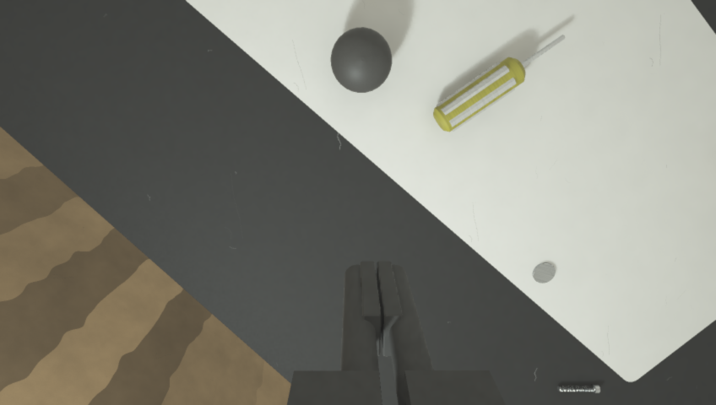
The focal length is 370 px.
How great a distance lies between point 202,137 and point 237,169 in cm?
3.4

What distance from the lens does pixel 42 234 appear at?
0.487 m

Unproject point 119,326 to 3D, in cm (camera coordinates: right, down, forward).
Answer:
(-31.5, 16.4, 49.2)

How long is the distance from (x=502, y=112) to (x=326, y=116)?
130 millimetres

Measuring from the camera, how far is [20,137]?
0.268m

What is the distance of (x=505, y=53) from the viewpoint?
26.3cm

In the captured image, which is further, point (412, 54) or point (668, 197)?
point (668, 197)

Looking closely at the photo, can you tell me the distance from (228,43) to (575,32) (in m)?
0.241

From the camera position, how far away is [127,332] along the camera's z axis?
49.6cm

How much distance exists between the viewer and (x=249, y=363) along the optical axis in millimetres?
650

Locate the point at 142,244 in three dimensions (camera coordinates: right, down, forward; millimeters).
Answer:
(-172, 33, 297)

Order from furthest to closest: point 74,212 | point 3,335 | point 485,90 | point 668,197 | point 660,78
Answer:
point 74,212, point 3,335, point 668,197, point 660,78, point 485,90

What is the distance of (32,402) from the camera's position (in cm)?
36.4

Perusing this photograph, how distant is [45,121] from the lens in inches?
10.44

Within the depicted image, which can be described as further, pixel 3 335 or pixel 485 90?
pixel 3 335

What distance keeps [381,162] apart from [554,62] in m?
0.142

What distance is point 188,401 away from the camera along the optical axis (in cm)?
50.5
